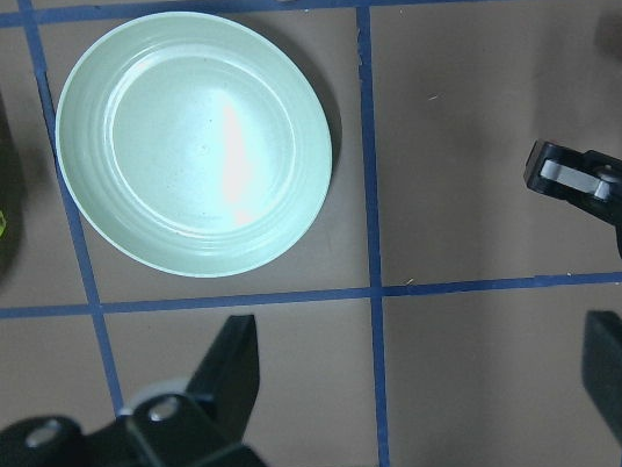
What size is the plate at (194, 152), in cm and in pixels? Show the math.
True size ≈ 19.7 cm
Edges: (57, 144), (330, 144)
Size in pixels = 330 - 57 = 273 px
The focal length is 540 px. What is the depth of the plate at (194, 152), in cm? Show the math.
Depth = focal length × true size / size in pixels = 540 × 19.7 / 273 = 39.0 cm
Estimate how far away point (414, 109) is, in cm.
41.9
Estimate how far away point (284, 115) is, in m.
0.409
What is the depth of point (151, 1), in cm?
38.7
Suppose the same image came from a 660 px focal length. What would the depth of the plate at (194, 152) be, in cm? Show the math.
Depth = focal length × true size / size in pixels = 660 × 19.7 / 273 = 47.6 cm
